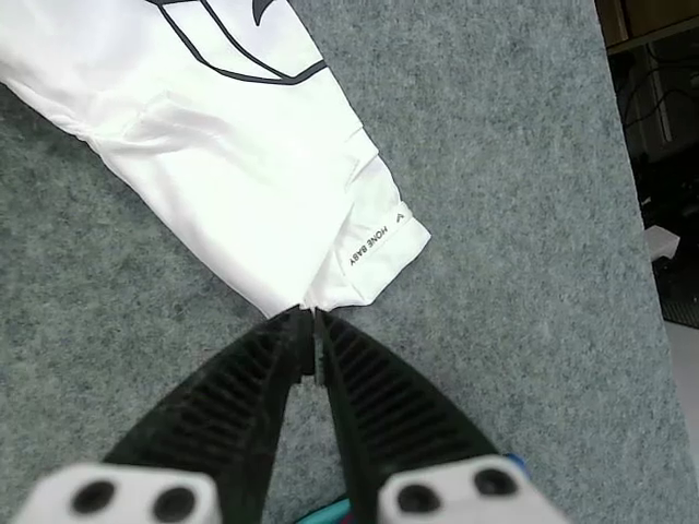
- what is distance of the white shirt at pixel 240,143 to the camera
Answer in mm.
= 269
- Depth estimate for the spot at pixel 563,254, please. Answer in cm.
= 35.3
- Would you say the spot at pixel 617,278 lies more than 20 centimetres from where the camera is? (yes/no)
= yes
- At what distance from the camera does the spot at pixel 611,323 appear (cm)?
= 37.5
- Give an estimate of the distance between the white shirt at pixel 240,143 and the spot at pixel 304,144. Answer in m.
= 0.035
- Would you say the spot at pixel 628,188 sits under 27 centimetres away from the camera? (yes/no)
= no
